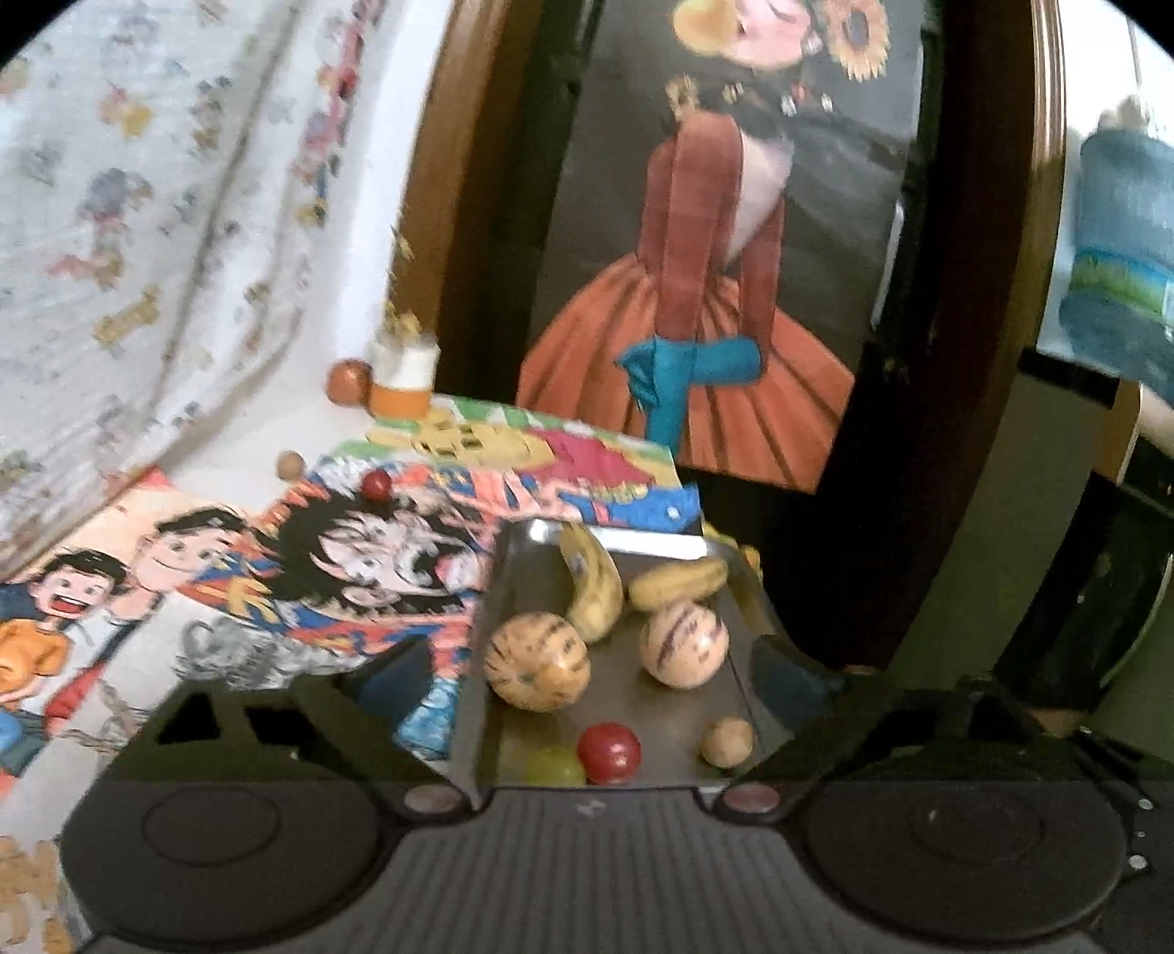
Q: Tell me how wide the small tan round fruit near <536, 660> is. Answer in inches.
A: My estimate is 2.0 in.
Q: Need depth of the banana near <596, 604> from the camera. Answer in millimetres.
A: Approximately 333 mm.
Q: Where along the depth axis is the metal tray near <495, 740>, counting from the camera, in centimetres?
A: 24.5 cm.
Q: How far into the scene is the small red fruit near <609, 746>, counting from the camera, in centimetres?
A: Depth: 22.8 cm.
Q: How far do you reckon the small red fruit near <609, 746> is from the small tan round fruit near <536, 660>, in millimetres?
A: My estimate is 54 mm.
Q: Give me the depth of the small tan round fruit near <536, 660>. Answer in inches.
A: It's about 9.9 in away.
